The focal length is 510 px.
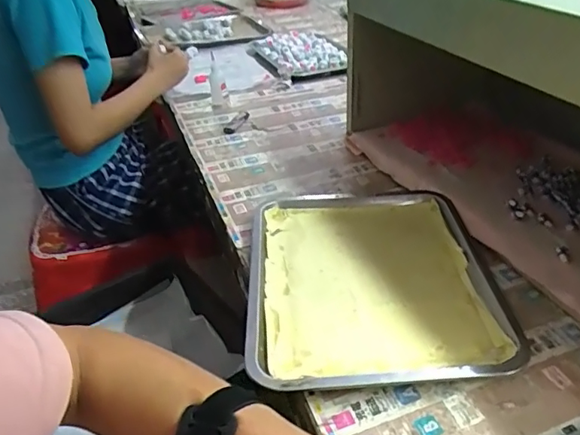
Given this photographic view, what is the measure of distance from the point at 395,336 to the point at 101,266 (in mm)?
830

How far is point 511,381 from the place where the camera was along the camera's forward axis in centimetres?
44.6

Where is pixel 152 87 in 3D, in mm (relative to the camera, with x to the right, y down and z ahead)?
(-288, -273, 1095)

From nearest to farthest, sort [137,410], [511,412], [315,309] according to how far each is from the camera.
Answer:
[137,410]
[511,412]
[315,309]

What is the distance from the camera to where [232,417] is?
0.312m

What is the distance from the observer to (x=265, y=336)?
1.621 feet

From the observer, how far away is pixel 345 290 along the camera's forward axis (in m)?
0.574

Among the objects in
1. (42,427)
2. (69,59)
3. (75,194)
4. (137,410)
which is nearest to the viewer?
(42,427)

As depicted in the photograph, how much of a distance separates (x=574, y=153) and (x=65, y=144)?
35.41 inches

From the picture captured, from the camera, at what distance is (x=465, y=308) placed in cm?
52.7

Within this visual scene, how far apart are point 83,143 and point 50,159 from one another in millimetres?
154

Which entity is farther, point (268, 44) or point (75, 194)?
point (268, 44)

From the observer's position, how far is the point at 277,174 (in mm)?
832

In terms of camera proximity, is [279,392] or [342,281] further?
[342,281]

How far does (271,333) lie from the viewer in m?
0.500

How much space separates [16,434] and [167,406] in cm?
8.2

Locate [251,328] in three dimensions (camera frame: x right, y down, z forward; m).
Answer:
(-0.036, 0.107, 0.493)

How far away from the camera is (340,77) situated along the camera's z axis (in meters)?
1.239

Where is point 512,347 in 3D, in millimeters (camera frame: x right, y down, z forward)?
(207, 121, 459)

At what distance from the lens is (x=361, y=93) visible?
878 mm

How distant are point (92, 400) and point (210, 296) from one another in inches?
20.54

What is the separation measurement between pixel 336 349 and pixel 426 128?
501 mm

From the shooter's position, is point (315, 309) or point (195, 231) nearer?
point (315, 309)
